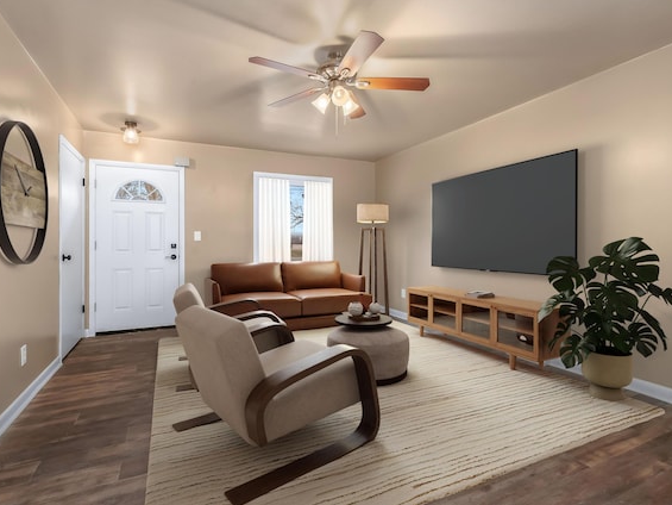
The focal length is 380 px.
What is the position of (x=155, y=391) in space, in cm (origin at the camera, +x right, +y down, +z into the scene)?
(-136, 104, 286)

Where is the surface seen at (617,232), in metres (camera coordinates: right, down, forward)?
(2.19, -0.15, 2.87)

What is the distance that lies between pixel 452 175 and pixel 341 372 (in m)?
3.28

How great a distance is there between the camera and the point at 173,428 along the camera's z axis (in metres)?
2.28

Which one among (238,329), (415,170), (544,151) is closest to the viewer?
(238,329)

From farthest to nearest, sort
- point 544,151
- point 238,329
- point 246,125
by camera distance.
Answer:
point 246,125, point 544,151, point 238,329

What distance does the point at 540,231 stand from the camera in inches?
133

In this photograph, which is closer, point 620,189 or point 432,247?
point 620,189

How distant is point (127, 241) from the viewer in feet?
15.7

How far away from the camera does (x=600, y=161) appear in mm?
2998

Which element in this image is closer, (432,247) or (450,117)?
(450,117)

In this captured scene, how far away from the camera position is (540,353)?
3.01 meters

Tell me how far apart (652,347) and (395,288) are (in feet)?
11.2

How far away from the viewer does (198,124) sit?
4298 millimetres

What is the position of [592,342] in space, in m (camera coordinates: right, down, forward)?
(1.82, 0.64, 2.63)

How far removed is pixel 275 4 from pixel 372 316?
2.32 m

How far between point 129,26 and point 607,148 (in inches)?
140

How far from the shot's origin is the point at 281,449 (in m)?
2.03

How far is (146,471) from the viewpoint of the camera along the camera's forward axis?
186cm

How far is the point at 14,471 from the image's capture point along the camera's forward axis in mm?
1867

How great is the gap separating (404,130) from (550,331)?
2.70 metres

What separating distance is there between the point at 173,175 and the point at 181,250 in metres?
0.99

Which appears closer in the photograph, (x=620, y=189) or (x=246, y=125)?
(x=620, y=189)
